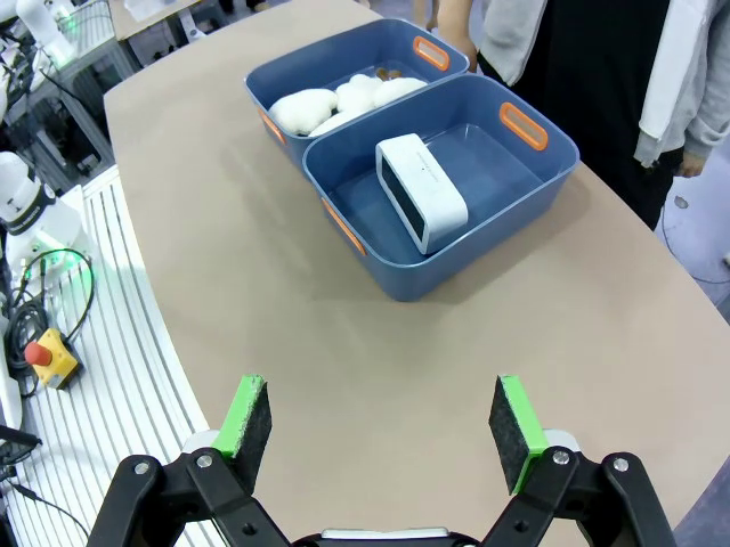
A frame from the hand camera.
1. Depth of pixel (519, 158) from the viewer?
about 51.5 cm
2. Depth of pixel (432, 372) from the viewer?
about 41.4 cm
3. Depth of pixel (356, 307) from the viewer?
about 45.4 cm
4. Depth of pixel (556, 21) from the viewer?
about 48.8 cm
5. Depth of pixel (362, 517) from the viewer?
about 35.4 cm
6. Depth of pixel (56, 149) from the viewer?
about 156.0 cm
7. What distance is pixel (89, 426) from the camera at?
about 55.8 cm
